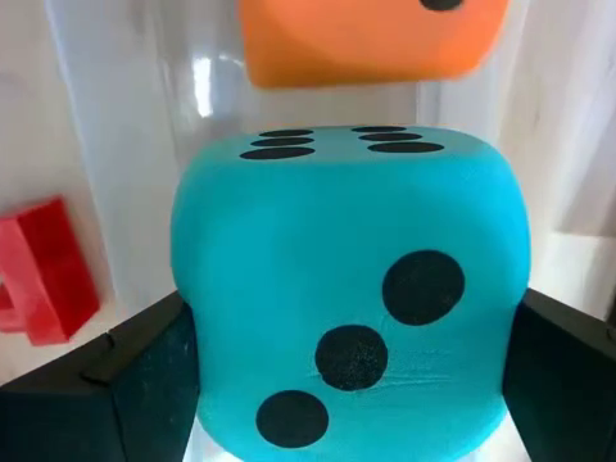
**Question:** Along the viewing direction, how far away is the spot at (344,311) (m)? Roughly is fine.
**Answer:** 0.08 meters

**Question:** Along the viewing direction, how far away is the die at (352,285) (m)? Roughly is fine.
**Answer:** 0.08 meters

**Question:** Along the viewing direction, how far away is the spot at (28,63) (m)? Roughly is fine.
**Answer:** 0.18 meters

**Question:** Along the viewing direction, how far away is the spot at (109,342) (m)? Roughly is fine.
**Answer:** 0.07 meters

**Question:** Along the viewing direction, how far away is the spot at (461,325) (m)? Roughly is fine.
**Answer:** 0.08 meters

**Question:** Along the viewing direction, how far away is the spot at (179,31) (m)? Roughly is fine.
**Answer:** 0.18 meters

